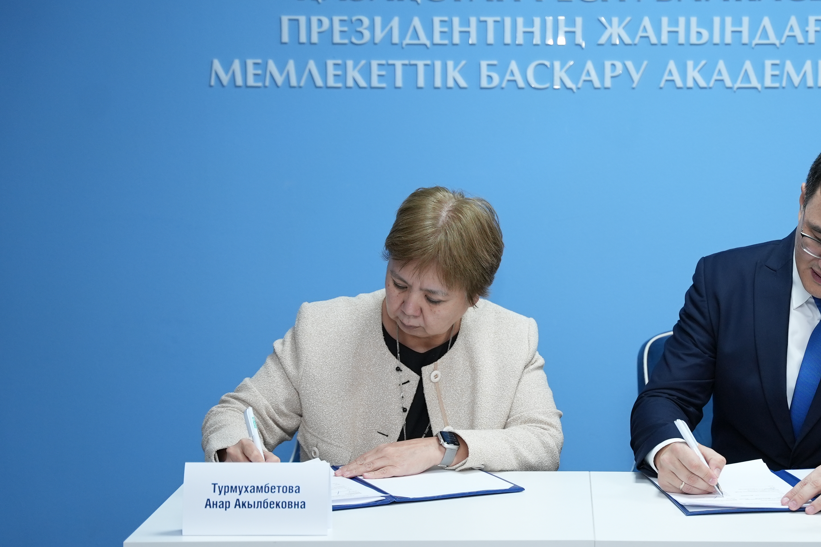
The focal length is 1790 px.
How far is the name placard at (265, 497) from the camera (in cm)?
264.1
